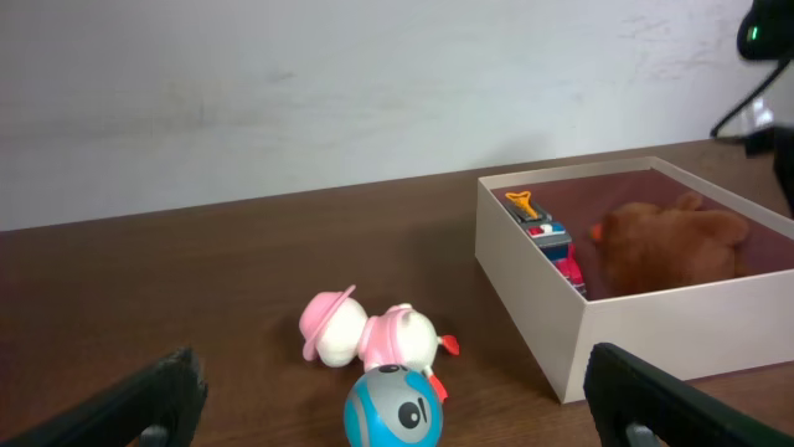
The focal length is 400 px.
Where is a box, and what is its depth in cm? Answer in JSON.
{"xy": [707, 329], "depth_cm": 25.6}
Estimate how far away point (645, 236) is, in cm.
33.5
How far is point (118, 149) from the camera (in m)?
0.549
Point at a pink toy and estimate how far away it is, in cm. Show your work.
Location: (392, 339)
Endpoints: (302, 314), (435, 354)
Apparent span = sqrt((435 - 302)^2 + (354 - 314)^2) = 139 px
Actual span ≈ 10.4 cm
Distance from the camera = focal length * actual span / apparent span = 400 * 10.4 / 139 = 29.9 cm
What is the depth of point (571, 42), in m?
0.594
